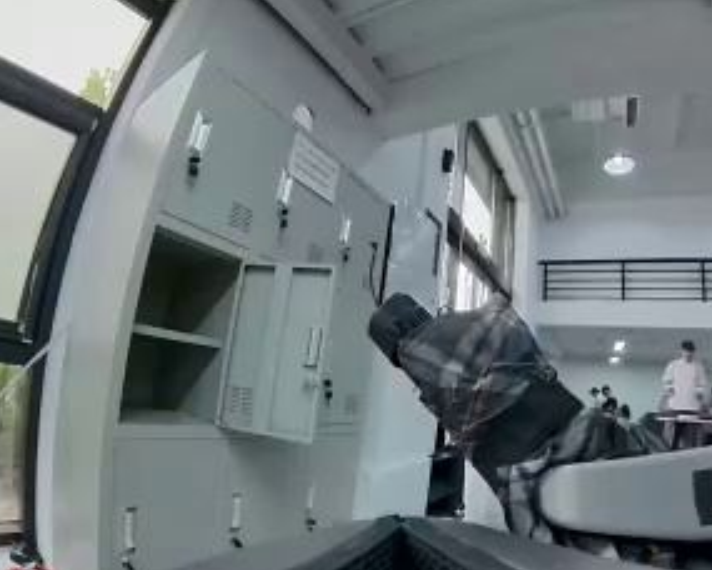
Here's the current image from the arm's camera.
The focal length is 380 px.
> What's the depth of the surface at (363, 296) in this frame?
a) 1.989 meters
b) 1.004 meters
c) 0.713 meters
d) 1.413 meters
d)
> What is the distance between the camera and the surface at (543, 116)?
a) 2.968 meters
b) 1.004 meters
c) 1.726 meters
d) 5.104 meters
d)
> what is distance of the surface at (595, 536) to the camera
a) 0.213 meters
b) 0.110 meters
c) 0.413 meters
b)
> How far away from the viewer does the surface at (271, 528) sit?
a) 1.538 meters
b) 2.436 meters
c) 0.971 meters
c)
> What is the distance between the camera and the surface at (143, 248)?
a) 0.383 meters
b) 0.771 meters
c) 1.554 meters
b)
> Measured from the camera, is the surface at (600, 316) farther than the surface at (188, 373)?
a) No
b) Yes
b)
